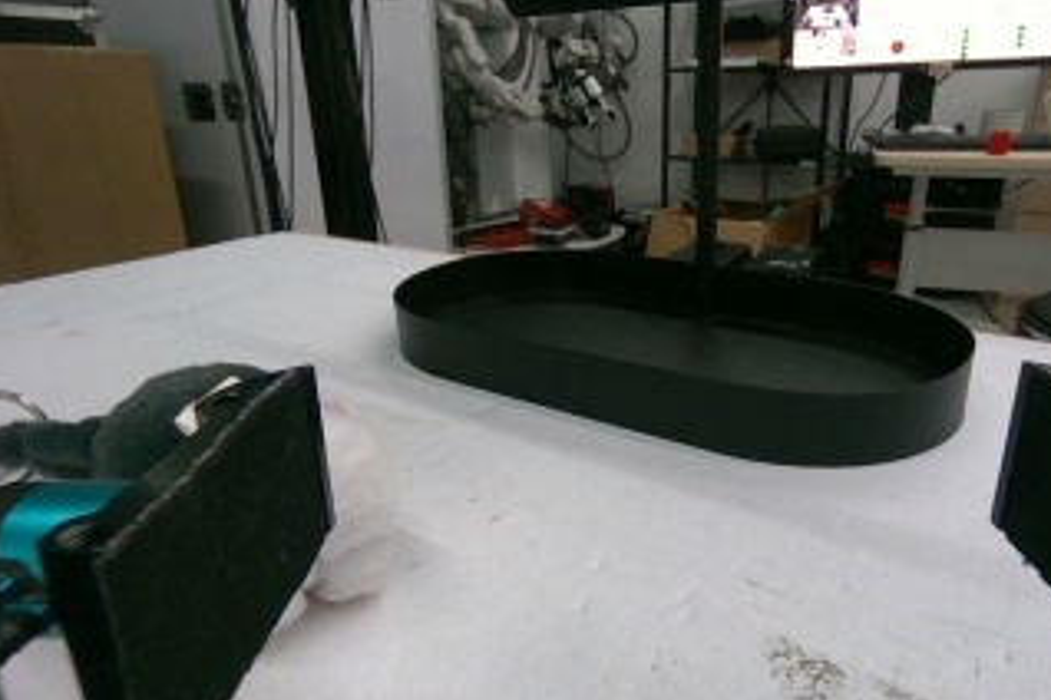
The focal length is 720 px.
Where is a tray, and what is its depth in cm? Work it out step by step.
Location: (804, 374)
Edges: (398, 317), (961, 394)
Apparent size = √((961 - 398)² + (394 - 317)²) = 568 px
Actual size ≈ 25.1 cm
Depth = focal length · actual size / apparent size = 720 · 25.1 / 568 = 31.8 cm
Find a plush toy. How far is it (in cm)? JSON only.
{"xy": [100, 447], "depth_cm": 19.9}
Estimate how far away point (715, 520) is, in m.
0.233
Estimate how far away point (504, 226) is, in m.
3.061
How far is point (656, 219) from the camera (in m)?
2.748
